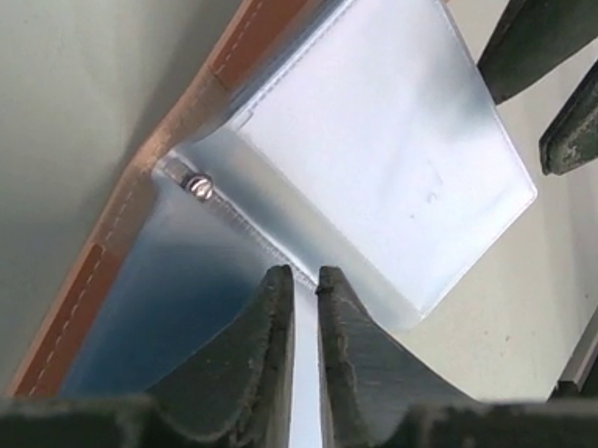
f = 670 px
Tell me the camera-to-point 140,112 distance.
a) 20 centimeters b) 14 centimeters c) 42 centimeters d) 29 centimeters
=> b
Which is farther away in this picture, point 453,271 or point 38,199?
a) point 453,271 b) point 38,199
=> a
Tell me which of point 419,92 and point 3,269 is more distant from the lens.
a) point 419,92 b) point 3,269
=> a
